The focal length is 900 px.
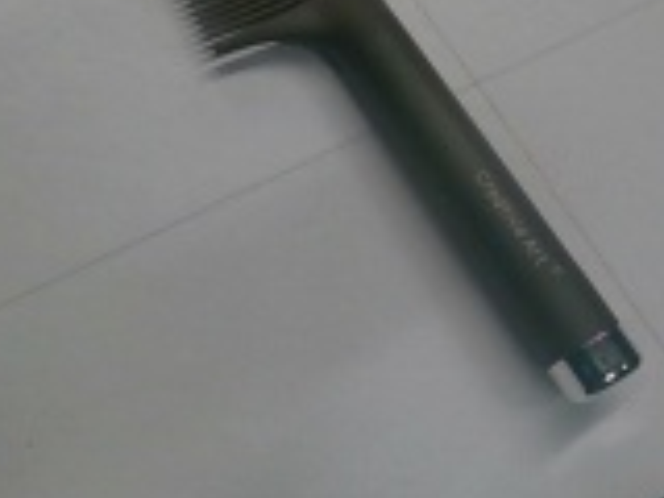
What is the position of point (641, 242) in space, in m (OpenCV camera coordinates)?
(0.077, -0.001, 0.228)

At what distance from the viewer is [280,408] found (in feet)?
0.630

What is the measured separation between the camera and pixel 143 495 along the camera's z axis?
0.179 metres

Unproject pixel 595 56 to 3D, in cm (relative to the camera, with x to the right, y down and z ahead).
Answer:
(7.1, -5.2, 24.8)

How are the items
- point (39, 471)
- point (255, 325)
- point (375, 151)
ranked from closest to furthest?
point (39, 471)
point (255, 325)
point (375, 151)

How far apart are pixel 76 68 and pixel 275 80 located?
4.8cm

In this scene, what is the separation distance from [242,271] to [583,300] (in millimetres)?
74

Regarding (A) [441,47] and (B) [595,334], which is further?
(A) [441,47]

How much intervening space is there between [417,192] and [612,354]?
60mm

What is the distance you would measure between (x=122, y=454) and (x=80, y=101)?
84 millimetres

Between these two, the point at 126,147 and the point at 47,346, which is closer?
the point at 47,346

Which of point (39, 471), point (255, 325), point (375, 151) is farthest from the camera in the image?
point (375, 151)

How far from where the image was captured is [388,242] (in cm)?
21.3

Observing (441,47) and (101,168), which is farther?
(441,47)

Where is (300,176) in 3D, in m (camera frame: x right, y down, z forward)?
(-0.008, -0.017, 0.215)

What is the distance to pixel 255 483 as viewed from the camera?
185 mm

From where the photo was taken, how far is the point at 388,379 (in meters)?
0.200

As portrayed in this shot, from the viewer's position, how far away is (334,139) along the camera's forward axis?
221 mm

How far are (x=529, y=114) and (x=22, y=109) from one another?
126mm

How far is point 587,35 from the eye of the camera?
250 mm

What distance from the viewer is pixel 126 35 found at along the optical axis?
221 mm

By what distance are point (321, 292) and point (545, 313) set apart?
0.162 ft

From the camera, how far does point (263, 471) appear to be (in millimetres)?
186
